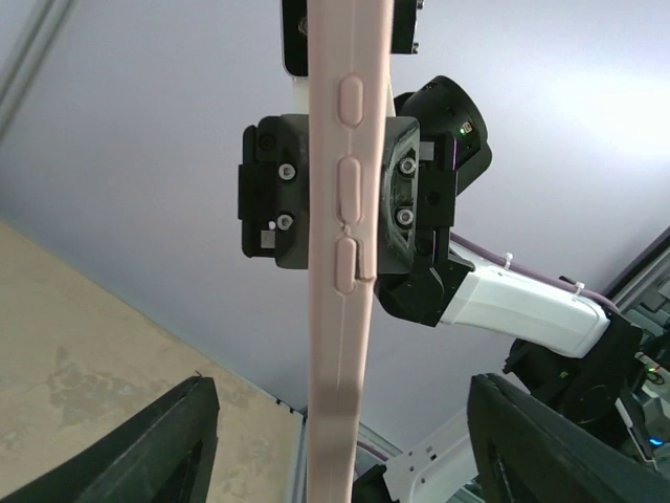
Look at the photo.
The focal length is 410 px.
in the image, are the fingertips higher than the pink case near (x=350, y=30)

No.

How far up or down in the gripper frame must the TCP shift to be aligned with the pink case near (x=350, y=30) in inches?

Looks like 3.0 inches up.

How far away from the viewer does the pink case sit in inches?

Roughly 2.2 inches.

